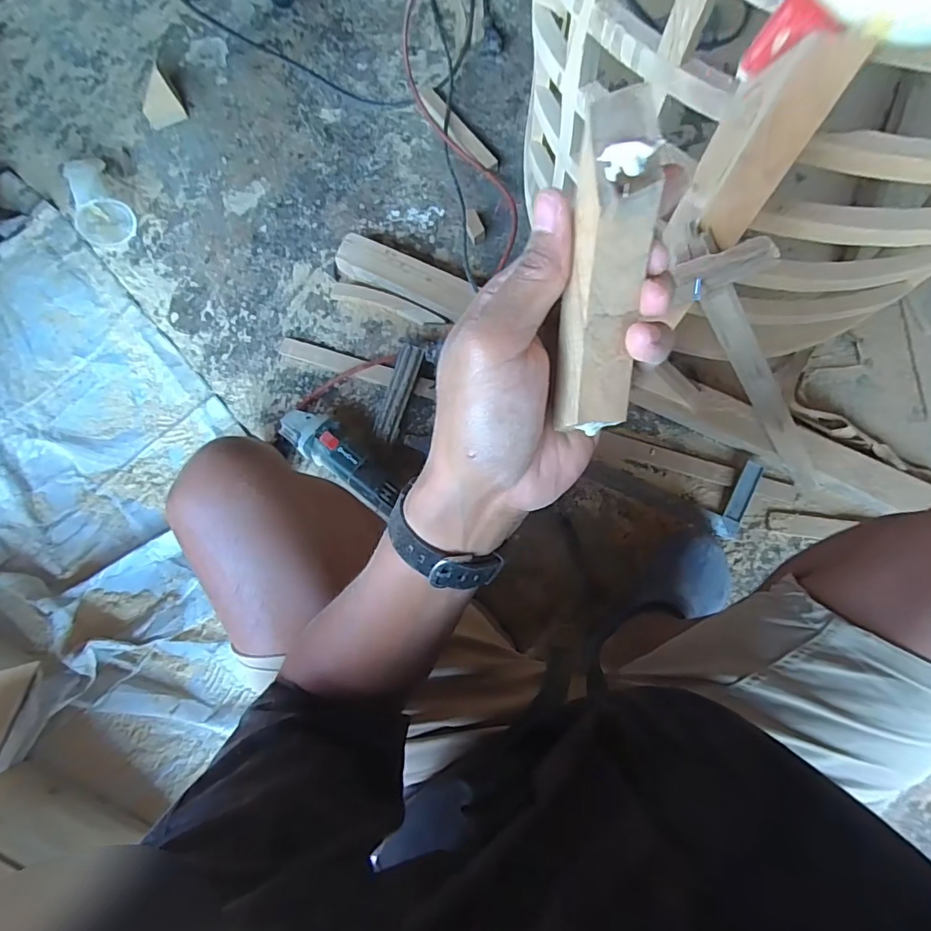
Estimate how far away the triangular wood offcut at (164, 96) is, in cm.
90.5
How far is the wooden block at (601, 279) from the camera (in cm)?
18.7
